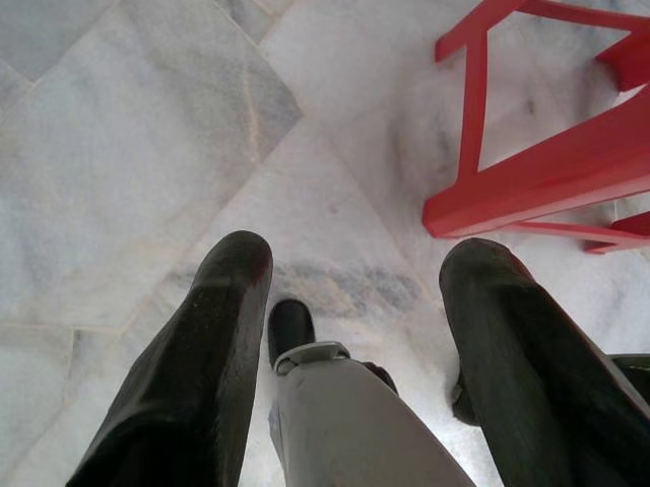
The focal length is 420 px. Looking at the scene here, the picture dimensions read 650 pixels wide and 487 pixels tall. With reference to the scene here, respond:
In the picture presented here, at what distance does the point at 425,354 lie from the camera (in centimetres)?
66.4

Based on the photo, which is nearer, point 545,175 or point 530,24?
point 545,175

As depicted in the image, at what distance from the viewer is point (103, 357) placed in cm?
60.7

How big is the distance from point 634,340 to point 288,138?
0.700 metres

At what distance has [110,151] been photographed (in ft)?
2.031

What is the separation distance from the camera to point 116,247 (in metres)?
0.615

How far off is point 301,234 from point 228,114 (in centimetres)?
22.2

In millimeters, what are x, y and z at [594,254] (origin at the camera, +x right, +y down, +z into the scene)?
(471, 17, 715)

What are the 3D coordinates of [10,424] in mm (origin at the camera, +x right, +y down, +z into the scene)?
(-458, 260, 587)

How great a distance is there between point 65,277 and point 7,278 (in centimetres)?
7.9

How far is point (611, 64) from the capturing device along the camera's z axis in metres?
0.731

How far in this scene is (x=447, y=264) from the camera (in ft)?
0.377

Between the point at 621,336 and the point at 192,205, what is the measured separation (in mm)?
768

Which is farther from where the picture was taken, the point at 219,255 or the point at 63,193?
the point at 63,193

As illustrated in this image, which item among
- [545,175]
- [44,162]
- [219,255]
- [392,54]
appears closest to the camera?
[219,255]

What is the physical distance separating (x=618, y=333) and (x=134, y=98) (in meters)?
0.902

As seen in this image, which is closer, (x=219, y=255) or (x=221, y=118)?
(x=219, y=255)

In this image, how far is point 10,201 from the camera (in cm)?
59.9

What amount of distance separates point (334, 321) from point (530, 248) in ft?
1.179

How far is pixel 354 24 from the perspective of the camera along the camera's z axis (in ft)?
2.197

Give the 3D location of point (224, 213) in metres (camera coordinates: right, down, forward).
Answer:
(-0.160, -0.048, 0.635)

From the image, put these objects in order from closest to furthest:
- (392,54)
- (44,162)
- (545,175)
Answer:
1. (545,175)
2. (44,162)
3. (392,54)

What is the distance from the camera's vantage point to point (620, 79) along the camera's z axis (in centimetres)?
72.9
